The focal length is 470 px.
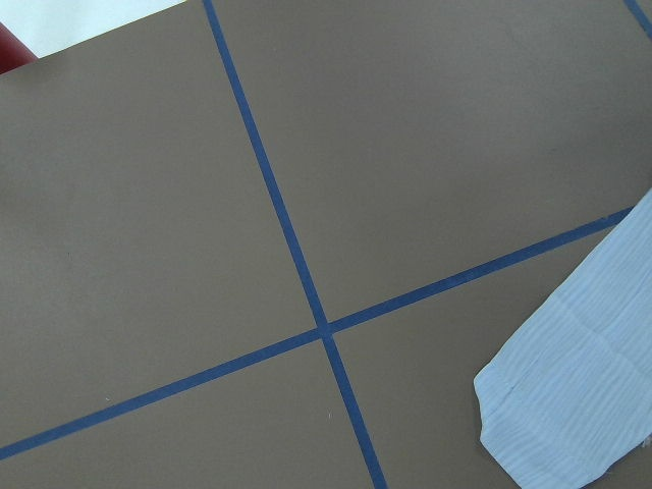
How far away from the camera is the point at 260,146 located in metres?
0.474

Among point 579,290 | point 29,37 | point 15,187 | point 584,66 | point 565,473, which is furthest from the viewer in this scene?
point 29,37

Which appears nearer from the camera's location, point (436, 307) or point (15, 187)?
point (436, 307)

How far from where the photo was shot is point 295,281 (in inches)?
17.01

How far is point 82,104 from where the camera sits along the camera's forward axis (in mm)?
511

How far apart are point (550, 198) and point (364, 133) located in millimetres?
182

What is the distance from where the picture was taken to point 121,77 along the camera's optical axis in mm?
515

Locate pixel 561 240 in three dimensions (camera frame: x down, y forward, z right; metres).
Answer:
(-0.006, 0.416, 0.207)

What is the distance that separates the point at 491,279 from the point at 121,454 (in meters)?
0.354

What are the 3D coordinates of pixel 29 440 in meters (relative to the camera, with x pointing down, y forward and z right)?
(0.172, 0.418, -0.264)

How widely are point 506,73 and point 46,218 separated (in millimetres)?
482

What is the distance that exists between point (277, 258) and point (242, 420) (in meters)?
0.144

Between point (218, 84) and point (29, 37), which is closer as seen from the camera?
point (218, 84)

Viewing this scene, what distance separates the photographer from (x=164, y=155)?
48.2 cm

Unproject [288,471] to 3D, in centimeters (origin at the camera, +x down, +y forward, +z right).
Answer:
(18.4, 38.9, -3.1)

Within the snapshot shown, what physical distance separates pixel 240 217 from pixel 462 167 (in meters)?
0.215

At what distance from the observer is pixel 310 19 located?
509mm

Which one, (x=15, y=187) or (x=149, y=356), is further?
(x=15, y=187)

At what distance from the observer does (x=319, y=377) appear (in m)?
0.407

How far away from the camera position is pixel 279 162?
46.7 centimetres

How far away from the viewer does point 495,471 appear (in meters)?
0.373

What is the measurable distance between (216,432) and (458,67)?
41.2cm

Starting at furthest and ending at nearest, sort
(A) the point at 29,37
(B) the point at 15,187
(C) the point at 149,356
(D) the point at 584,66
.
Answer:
(A) the point at 29,37, (B) the point at 15,187, (D) the point at 584,66, (C) the point at 149,356
